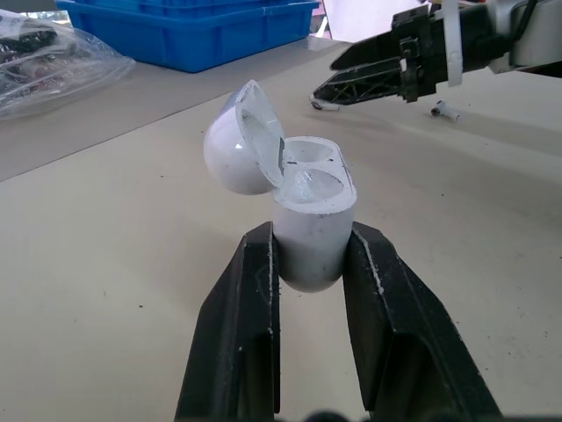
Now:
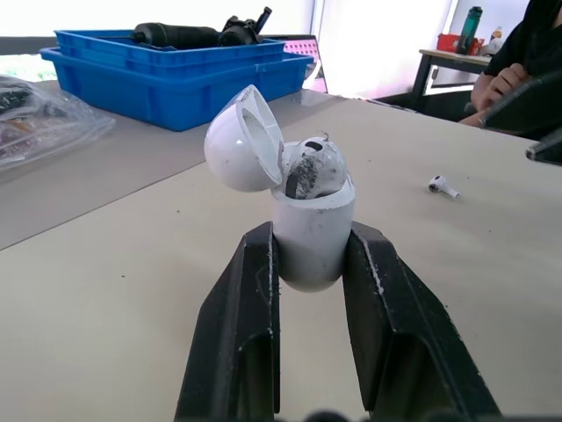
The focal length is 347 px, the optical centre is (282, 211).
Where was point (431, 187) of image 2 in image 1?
[433, 111]
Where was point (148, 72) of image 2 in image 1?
[162, 14]
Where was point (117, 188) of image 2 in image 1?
[145, 116]
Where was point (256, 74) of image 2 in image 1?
[264, 17]
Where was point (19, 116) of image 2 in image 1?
[52, 52]
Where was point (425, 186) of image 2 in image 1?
[427, 111]
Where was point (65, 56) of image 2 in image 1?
[79, 4]
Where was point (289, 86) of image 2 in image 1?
[296, 33]
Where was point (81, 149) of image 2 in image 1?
[106, 88]
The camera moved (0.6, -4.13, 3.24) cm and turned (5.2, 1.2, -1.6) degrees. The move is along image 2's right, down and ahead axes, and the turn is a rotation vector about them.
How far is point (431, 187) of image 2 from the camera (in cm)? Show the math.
Same point in image 1: (433, 111)
Lens distortion: small
Without the rotation = (433, 111) rotated by (-5.2, -1.2, 1.6) degrees = (424, 149)
Disparity in y = 149 - 187 = -38 px
Pixels from centre = 149 - 211 = -62 px
Depth = (focal length × move down - pixels from centre × move ahead) / disparity = (347 × (-4.13) - (-62) × 3.24) / (-38) = (-1433.11 - (-200.88)) / (-38) = -1232.23 / (-38) = 32.4 cm
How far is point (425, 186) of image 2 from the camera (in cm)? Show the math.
Same point in image 1: (427, 111)
Lens distortion: small
Without the rotation = (427, 111) rotated by (-5.2, -1.2, 1.6) degrees = (418, 149)
Disparity in y = 149 - 186 = -37 px
Pixels from centre = 149 - 211 = -62 px
Depth = (focal length × move down - pixels from centre × move ahead) / disparity = (347 × (-4.13) - (-62) × 3.24) / (-37) = (-1433.11 - (-200.88)) / (-37) = -1232.23 / (-37) = 33.3 cm
